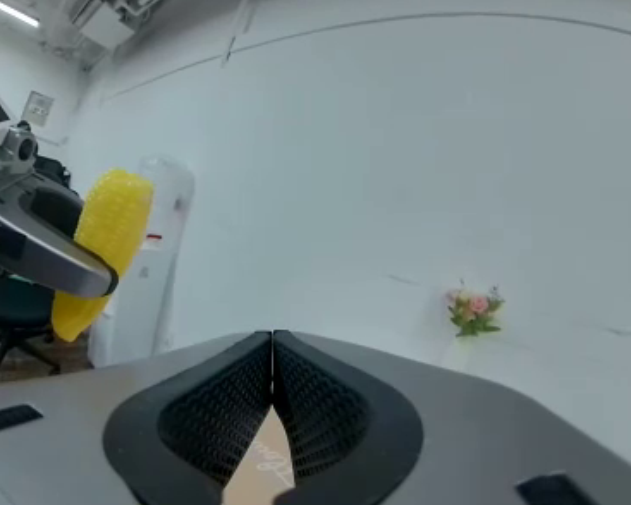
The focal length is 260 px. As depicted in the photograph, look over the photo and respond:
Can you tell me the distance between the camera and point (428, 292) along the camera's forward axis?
2.666ft

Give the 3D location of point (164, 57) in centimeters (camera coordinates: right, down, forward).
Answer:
(-133.9, -170.9, 165.9)

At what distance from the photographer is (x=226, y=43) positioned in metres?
1.308

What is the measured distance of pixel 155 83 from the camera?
1660mm

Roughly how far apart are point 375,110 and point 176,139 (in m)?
1.267

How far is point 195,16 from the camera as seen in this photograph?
1.542 metres

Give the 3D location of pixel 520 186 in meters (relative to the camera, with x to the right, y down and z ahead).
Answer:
(0.644, -0.176, 0.699)

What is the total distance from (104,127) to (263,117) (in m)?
2.364

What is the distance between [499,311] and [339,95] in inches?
38.49

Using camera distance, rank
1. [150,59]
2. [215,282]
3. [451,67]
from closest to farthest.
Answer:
[451,67]
[215,282]
[150,59]

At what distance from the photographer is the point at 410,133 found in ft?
2.779

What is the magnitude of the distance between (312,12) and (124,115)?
6.583 ft

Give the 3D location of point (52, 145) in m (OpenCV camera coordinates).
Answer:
(-4.354, -1.583, 2.779)

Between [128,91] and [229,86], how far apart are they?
5.515ft

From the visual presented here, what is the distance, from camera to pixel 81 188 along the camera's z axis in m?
2.187

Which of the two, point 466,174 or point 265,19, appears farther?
point 265,19

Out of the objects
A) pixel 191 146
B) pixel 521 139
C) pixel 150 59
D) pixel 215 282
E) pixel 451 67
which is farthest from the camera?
pixel 150 59

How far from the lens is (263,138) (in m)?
1.115

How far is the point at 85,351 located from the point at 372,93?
84.34 inches

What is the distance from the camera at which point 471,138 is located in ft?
2.493

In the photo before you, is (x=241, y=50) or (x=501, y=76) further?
(x=241, y=50)

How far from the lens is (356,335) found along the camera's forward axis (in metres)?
0.900

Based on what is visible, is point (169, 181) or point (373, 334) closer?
point (373, 334)
